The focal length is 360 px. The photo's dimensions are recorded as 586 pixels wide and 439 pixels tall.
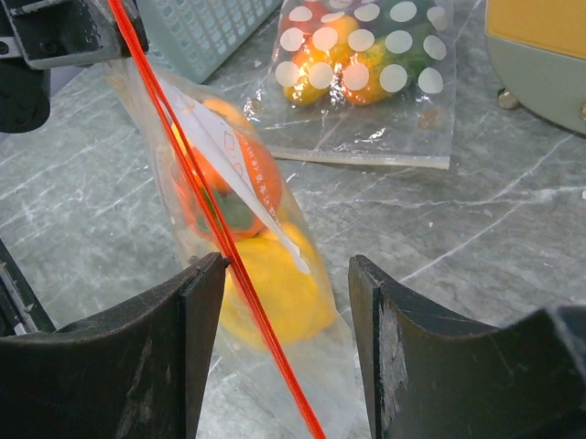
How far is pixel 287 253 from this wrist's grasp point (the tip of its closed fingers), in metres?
0.07

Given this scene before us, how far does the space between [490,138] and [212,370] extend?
371 millimetres

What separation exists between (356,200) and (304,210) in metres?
0.06

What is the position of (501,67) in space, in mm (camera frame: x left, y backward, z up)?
(-191, -338, 142)

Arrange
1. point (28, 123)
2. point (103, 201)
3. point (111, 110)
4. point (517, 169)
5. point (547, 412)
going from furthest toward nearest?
1. point (111, 110)
2. point (103, 201)
3. point (517, 169)
4. point (28, 123)
5. point (547, 412)

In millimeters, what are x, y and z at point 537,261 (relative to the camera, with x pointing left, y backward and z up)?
(-210, -315, -39)

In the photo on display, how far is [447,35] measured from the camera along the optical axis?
403 mm

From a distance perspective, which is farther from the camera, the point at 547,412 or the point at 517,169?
the point at 517,169

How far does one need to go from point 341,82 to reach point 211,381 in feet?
1.13

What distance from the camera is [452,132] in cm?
37.4

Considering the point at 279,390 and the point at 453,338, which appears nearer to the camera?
the point at 453,338

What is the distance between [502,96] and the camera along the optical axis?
0.38 meters

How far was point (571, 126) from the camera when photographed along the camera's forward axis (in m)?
0.34

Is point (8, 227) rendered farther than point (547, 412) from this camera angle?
Yes

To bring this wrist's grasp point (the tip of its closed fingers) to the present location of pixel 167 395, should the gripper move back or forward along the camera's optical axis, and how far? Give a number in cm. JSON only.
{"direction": "back", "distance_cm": 6.4}

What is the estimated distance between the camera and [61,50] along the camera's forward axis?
17.1 cm

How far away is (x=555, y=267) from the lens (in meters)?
0.31

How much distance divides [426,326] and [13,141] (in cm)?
76.3

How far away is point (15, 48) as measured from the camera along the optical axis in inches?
6.80

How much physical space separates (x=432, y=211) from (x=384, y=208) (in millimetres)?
48

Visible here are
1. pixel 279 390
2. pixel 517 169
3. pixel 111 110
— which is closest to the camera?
pixel 279 390

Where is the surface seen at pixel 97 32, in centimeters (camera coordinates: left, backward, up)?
(7.7, -13.6, 7.1)

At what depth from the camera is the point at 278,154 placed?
440 mm

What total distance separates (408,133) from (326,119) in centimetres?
9.5

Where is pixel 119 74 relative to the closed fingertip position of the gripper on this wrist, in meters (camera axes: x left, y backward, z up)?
(0.075, -0.005, 0.079)

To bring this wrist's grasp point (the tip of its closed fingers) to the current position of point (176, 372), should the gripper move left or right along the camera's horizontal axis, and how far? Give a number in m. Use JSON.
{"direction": "left", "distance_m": 0.028}

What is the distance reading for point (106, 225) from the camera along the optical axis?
46.8 cm
